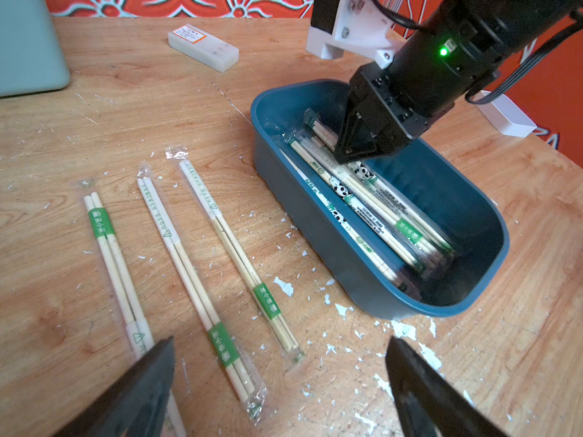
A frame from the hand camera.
Checking the small white block against the box, the farther from the camera turns out to be the small white block.
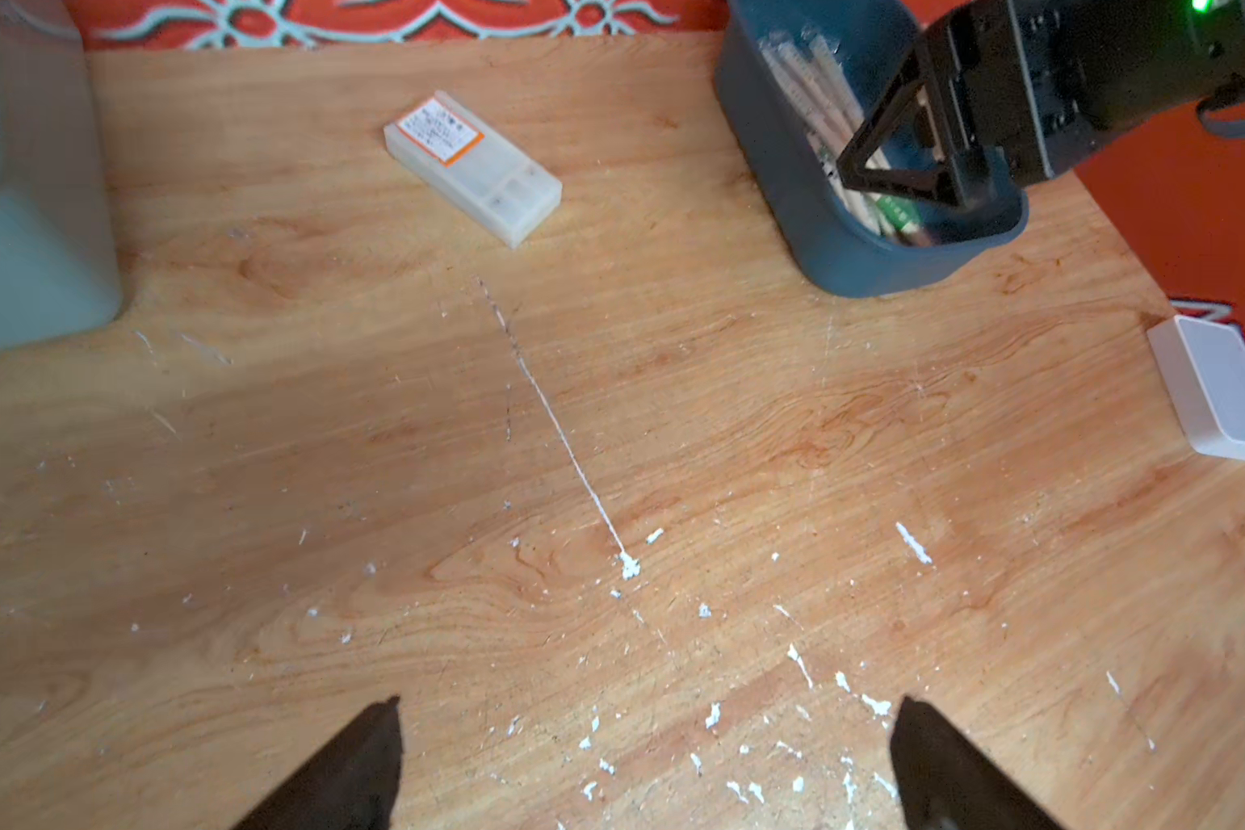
Checking the wooden table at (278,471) against the storage box, the farther from the camera turns out to be the storage box.
